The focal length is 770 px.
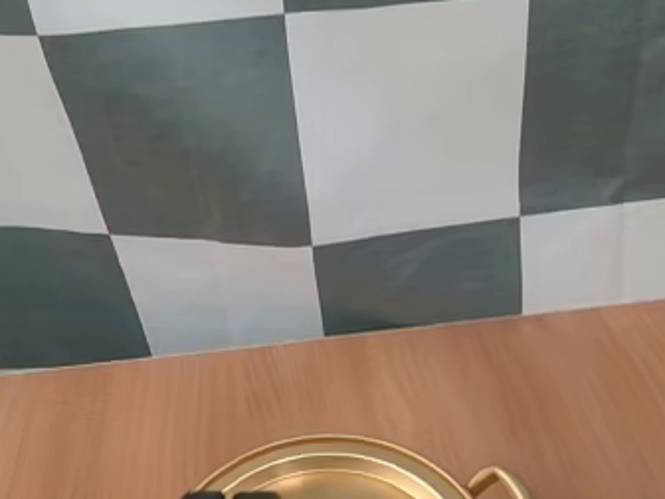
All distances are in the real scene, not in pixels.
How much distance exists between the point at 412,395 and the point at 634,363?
0.162 meters

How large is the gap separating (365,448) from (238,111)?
24.7cm

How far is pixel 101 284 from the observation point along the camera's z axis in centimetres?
61.8

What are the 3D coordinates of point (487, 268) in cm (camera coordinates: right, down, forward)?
(11.8, 1.5, 59.1)

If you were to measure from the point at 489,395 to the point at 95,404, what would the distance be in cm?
28.4

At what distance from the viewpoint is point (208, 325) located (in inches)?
24.69

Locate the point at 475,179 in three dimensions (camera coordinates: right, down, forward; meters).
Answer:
(0.103, -0.050, 0.567)

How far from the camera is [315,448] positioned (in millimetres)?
415

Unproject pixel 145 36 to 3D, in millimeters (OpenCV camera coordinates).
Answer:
(-120, -135, 503)

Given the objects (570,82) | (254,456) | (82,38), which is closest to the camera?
(254,456)

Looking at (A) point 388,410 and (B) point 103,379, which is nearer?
(A) point 388,410

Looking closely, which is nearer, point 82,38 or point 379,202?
point 82,38

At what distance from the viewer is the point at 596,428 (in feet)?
1.652

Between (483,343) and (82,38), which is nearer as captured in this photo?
(82,38)

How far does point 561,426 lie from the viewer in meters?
0.507

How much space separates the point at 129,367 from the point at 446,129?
0.964 ft

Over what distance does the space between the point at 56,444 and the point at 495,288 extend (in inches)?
13.55

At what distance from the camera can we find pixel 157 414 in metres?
0.541

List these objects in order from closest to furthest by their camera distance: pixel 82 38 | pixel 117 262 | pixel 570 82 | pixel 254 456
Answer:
pixel 254 456 → pixel 82 38 → pixel 570 82 → pixel 117 262

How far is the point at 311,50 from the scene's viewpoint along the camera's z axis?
52.3 centimetres

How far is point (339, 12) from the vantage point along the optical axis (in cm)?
51.3

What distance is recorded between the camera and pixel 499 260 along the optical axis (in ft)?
1.939

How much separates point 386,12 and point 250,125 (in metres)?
0.116
